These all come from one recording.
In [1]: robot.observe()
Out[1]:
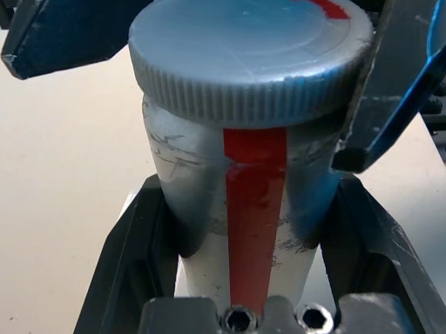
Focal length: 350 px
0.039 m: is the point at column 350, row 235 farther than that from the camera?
yes
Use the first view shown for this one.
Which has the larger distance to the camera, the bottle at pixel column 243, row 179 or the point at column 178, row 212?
the point at column 178, row 212
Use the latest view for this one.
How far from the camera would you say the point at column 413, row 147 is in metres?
0.338 m
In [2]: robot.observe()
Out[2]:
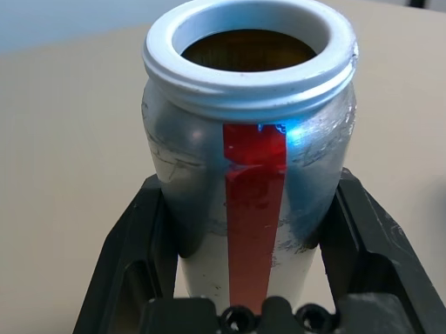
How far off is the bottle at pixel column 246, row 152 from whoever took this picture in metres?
0.072 m
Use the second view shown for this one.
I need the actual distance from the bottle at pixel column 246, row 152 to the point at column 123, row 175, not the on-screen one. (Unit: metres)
0.268 m
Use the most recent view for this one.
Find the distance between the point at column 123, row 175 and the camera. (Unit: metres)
0.321 m
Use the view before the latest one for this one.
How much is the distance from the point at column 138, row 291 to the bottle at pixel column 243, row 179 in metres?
0.041 m
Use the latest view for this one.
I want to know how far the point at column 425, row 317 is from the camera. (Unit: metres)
0.065 m
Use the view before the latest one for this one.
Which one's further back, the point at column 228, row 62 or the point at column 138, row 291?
the point at column 138, row 291
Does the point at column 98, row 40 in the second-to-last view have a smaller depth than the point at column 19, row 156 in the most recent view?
yes
